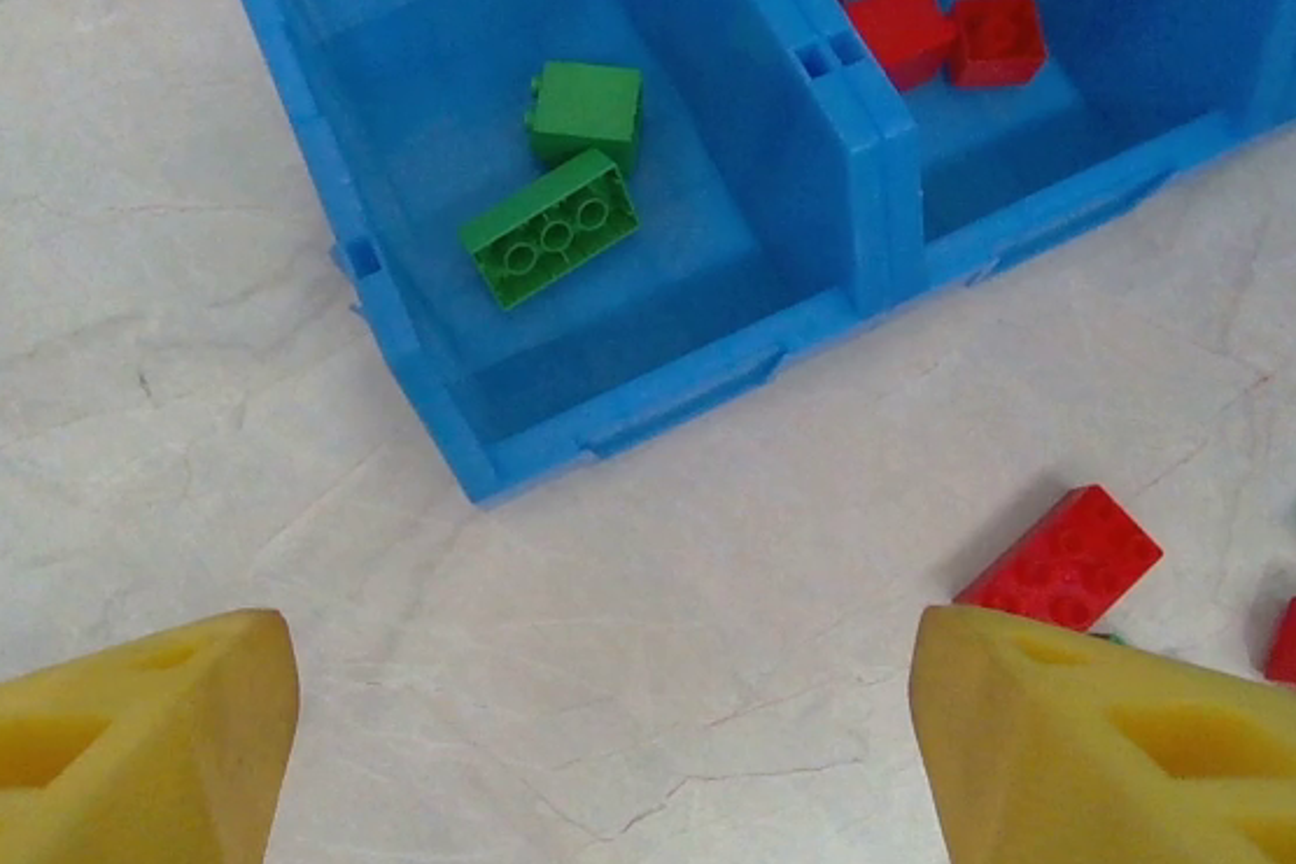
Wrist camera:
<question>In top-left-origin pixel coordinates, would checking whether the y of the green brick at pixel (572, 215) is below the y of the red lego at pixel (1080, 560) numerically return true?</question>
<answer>yes</answer>
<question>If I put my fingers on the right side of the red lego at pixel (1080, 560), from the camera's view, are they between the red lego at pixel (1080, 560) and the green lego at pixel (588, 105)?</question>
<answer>no</answer>
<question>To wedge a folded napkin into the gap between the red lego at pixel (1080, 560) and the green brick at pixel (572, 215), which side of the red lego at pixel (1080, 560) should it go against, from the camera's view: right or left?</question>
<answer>left</answer>
